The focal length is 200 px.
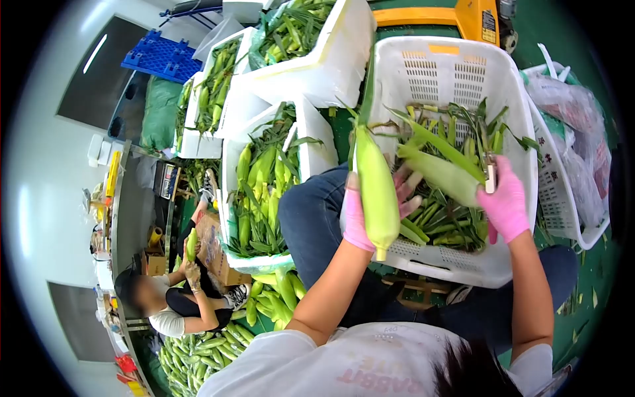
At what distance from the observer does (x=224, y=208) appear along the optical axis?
802 millimetres

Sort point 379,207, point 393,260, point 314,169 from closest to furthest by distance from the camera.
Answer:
point 379,207 < point 393,260 < point 314,169

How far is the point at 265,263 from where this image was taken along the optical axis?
0.643 metres

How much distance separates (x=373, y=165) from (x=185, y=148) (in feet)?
4.125

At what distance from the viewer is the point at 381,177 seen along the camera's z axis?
308mm

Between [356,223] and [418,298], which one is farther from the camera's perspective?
[418,298]

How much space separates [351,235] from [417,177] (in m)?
0.155

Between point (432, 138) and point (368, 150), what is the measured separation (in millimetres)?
111

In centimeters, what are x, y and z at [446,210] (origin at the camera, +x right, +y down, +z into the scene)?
(43.3, 5.1, 56.5)

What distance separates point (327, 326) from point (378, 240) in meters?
0.206

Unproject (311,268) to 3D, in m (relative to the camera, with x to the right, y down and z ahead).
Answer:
(-0.006, 0.163, 0.431)

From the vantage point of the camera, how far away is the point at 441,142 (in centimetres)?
27.0

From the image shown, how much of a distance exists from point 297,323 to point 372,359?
0.193m

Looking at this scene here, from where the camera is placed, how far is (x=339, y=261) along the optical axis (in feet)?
1.173

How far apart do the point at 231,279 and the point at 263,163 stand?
2.087 feet

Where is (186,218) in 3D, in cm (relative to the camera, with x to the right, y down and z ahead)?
(-129.2, 23.9, 175.4)

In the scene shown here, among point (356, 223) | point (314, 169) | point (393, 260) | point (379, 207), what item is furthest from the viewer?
point (314, 169)

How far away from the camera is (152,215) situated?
2.011 meters

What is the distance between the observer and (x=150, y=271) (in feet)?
4.571

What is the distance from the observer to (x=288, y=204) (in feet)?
1.477

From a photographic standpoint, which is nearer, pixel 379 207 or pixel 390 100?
pixel 379 207

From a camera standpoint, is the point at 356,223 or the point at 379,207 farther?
the point at 356,223

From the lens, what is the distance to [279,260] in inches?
24.12
